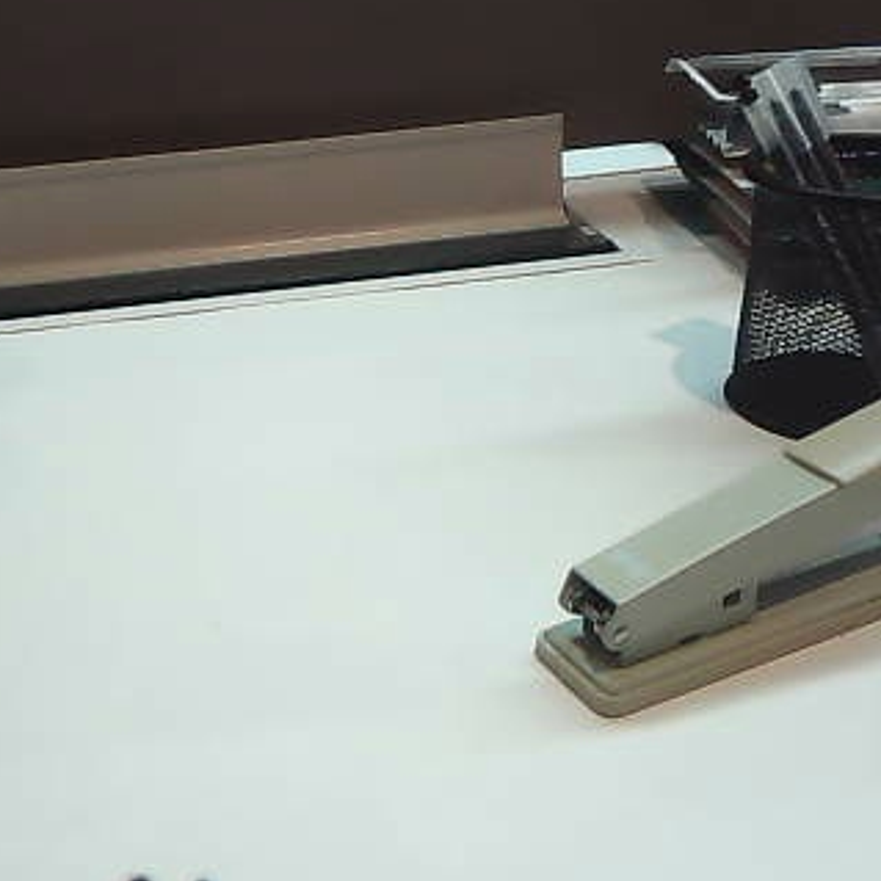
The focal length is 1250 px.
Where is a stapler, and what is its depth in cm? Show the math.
Location: (838, 534)
Edge pixels: (745, 477), (811, 641)
Span in pixels = √((811 − 745)² + (641 − 477)²) = 177 px
Physical span ≈ 5.2 cm
Depth = focal length × physical span ÷ span in pixels = 1250 × 5.2 ÷ 177 = 36.7 cm
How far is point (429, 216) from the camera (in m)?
0.753
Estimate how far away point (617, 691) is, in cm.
35.6
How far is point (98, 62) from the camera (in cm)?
72.8
